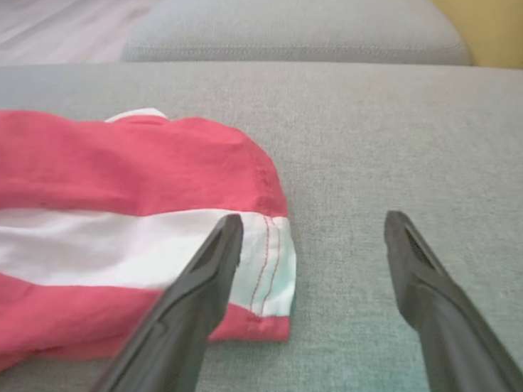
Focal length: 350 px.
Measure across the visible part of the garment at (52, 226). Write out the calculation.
True size ≈ 10.7 cm
Endpoints: (30, 112), (78, 358)
Apparent size = √((78 - 30)² + (358 - 112)²) = 251 px
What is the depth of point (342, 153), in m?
0.23
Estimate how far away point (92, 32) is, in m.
1.55
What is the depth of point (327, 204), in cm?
19.4
